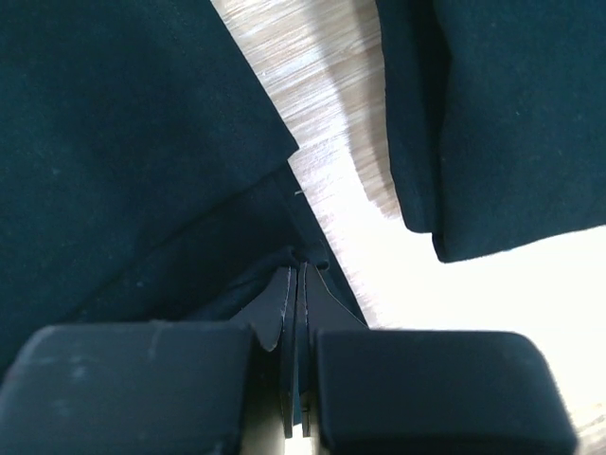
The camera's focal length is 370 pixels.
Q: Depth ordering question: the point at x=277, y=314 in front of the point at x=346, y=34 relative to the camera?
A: Yes
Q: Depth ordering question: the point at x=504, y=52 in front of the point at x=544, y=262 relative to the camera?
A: Yes
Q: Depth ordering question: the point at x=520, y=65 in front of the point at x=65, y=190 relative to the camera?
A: Yes
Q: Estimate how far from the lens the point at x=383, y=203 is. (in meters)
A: 0.191
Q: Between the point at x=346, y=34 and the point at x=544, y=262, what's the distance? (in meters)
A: 0.167
